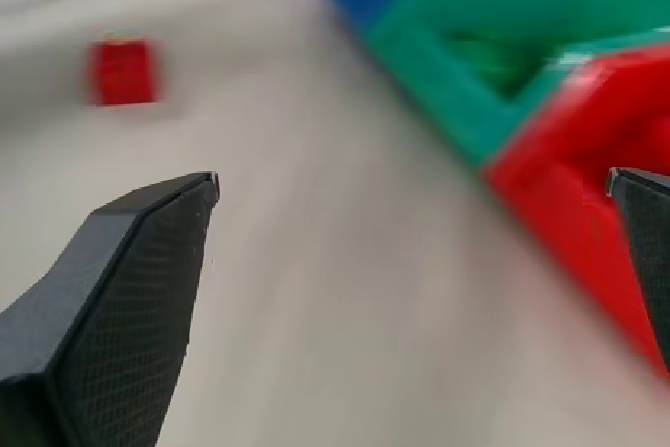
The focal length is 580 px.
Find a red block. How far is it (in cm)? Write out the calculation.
Pixel: (122, 64)
Edges: (90, 75), (153, 69)
Size in pixels = √((153 − 90)² + (75 − 69)²) = 63 px
Physical size ≈ 2.9 cm
Depth = focal length × physical size ÷ size in pixels = 580 × 2.9 ÷ 63 = 26.7 cm
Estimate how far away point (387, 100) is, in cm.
31.8
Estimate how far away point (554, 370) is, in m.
0.198
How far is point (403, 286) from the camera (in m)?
0.221
